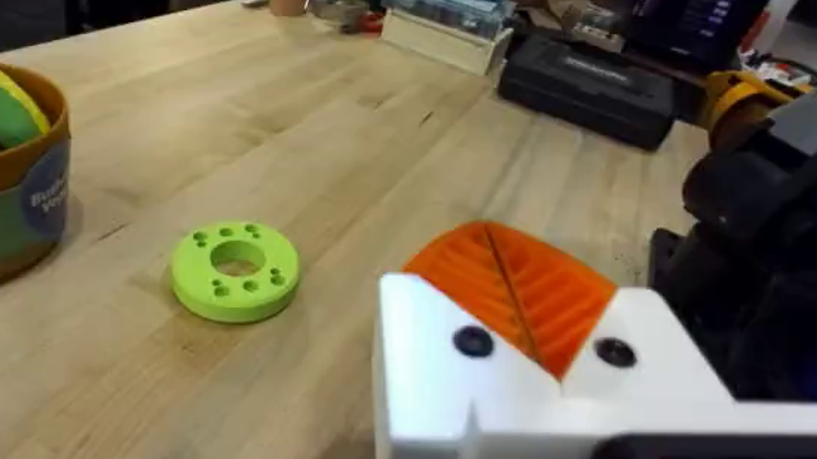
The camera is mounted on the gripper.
How wide do my fingers need to spread to hold the green disc? Answer in cm. Digits only.
8.0
